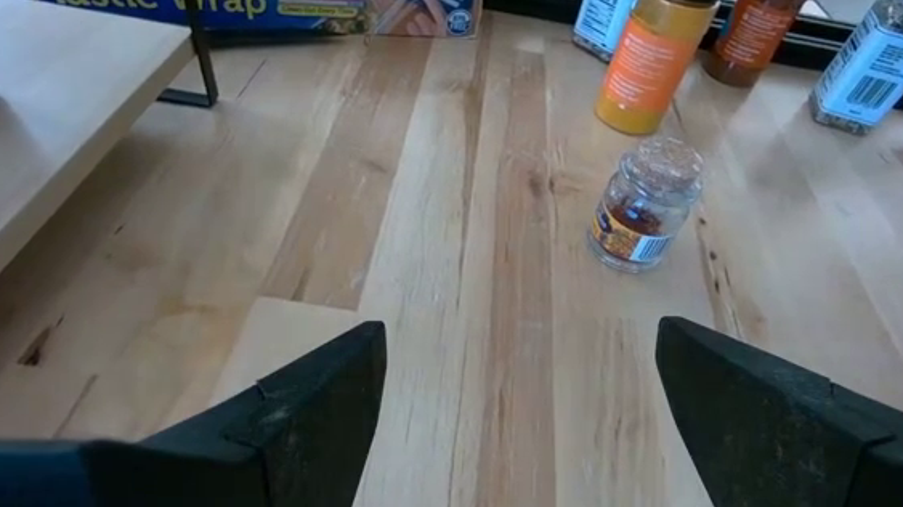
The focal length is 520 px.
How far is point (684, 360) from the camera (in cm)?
9.3
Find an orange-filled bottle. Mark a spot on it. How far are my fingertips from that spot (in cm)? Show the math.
Where the fingertips would meet: pixel (516, 343), depth ~ 11.0 cm
Orange-filled bottle: pixel (648, 76), depth ~ 32.0 cm
Forward = object depth - fingertip depth = 32.0 - 11.0 = 21.0 cm
Right of the fingertips ~ 10.2 cm
Down from the fingertips ~ -12.8 cm
Distance = sqrt(forward**2 + right**2 + down**2) = sqrt(21.0**2 + 10.2**2 + (-12.8)**2) = 26.6 cm
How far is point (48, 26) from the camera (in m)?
0.257
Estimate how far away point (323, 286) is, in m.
0.234
